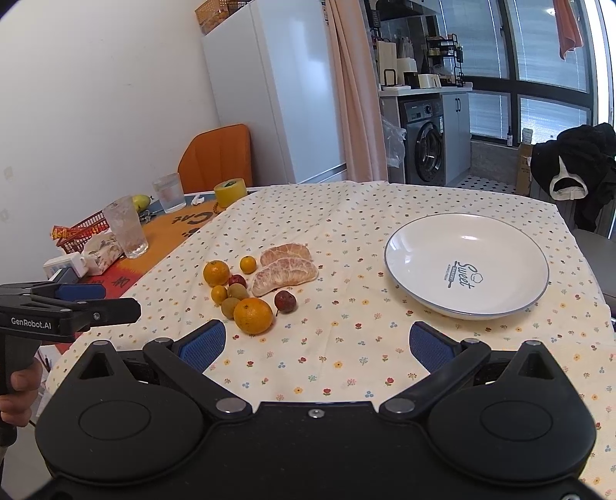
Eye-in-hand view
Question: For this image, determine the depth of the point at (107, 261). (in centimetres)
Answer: 51.9

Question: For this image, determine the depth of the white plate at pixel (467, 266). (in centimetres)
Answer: 33.2

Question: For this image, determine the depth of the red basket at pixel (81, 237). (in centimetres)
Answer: 57.5

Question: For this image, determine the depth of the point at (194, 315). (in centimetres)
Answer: 34.4

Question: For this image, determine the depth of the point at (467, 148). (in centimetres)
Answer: 229.8

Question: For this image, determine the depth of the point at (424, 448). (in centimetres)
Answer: 4.3

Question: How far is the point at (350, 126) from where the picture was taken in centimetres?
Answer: 126.0

